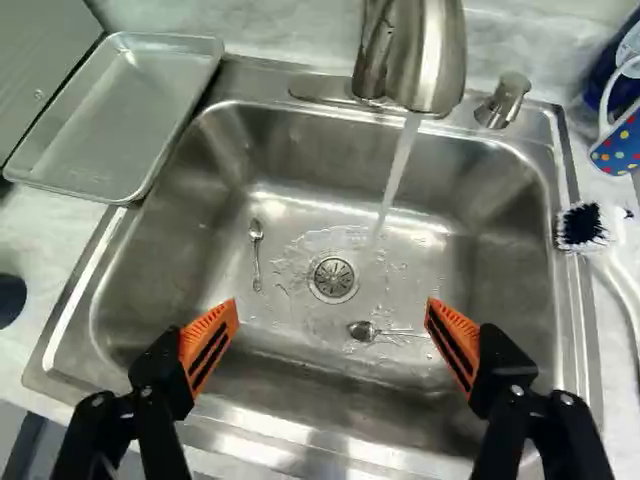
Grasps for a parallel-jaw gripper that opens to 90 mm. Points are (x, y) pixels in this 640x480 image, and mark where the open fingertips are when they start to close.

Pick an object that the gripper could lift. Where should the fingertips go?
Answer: [[482, 89], [522, 111]]

